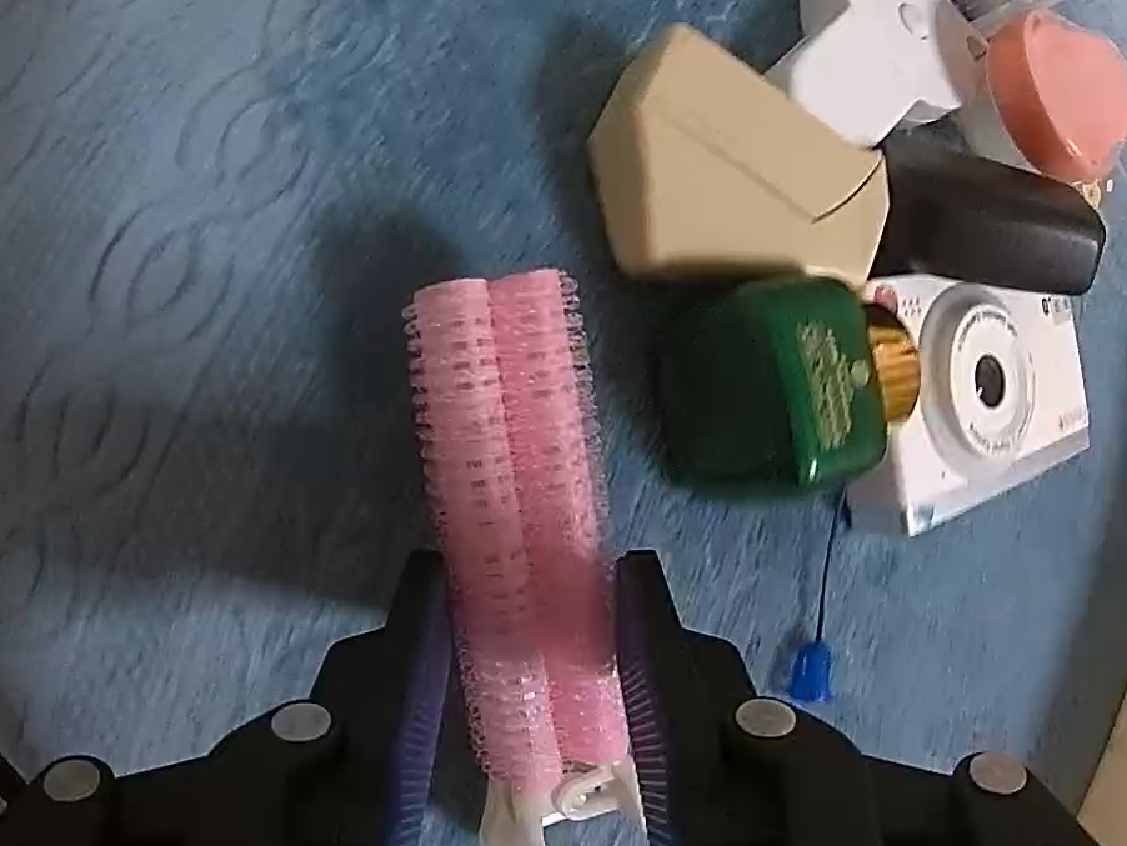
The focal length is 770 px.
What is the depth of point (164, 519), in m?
0.118
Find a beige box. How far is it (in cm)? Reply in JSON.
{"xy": [721, 175], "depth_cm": 13.2}
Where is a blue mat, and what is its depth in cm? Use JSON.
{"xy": [90, 169], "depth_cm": 11.7}
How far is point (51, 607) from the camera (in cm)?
10.9
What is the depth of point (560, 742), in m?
0.110
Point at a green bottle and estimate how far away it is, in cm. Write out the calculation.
Position in the image: (777, 400)
Endpoints: (783, 277), (788, 497)
Size in pixels = √((788 − 783)² + (497 − 277)²) = 220 px
True size ≈ 3.8 cm
Depth = focal length × true size ÷ size in pixels = 770 × 3.8 ÷ 220 = 13.3 cm
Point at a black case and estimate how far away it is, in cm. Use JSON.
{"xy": [990, 225], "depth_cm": 14.2}
